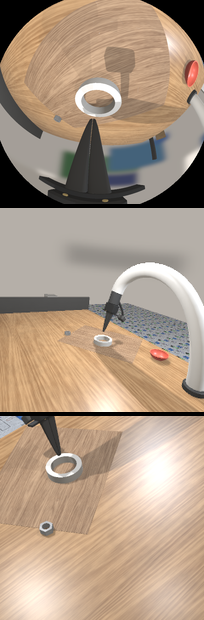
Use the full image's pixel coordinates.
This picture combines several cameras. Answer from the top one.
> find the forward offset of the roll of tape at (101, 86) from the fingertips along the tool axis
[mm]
I'd say 27 millimetres.
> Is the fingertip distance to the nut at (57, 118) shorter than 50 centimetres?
yep
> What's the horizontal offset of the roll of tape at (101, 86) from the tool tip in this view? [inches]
Around 0.6 inches right.
